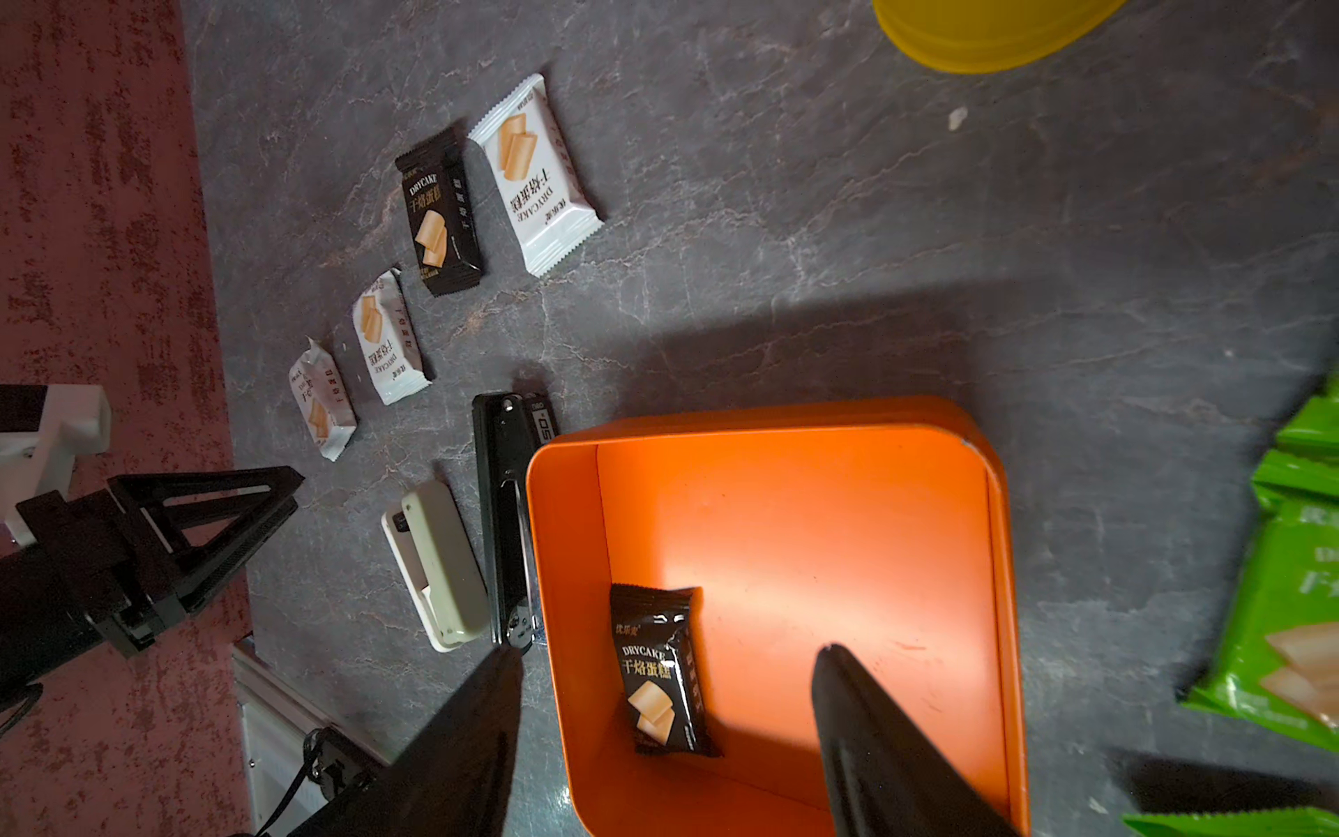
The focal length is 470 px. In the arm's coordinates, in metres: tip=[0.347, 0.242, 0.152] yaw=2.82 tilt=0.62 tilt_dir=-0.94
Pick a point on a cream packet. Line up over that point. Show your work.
Cream packet: pixel (551, 213)
Spot straight below the gripper: (815, 498)
Offset right in the image ≈ -0.138 m
Offset up in the image ≈ 0.128 m
Image right, in the arm's axes = (cos(yaw), sin(yaw)) = (cos(2.82), sin(2.82)) = (-0.949, 0.316)
Image up, in the arm's axes = (-sin(yaw), cos(yaw)) = (-0.316, -0.949)
Move = offset right * image right + offset up * image up = -0.138 * (-0.949, 0.316) + 0.128 * (-0.316, -0.949) = (0.091, -0.165) m
New position = tip + move = (0.347, 0.242) + (0.091, -0.165) = (0.438, 0.077) m
Length of the move = sqrt(0.091^2 + (-0.165)^2) = 0.188 m
Already lined up (within 0.02 m)? 0.188 >= 0.02, so no
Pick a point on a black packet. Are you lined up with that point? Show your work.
Black packet: pixel (653, 635)
Spot straight below the gripper: (815, 498)
Offset right in the image ≈ -0.076 m
Offset up in the image ≈ -0.077 m
Image right, in the arm's axes = (cos(yaw), sin(yaw)) = (cos(2.82), sin(2.82)) = (-0.949, 0.316)
Image up, in the arm's axes = (-sin(yaw), cos(yaw)) = (-0.316, -0.949)
Move = offset right * image right + offset up * image up = -0.076 * (-0.949, 0.316) + (-0.077) * (-0.316, -0.949) = (0.096, 0.049) m
New position = tip + move = (0.347, 0.242) + (0.096, 0.049) = (0.443, 0.291) m
Length of the move = sqrt(0.096^2 + 0.049^2) = 0.108 m
Lined up (within 0.02 m)? 0.108 >= 0.02, so no
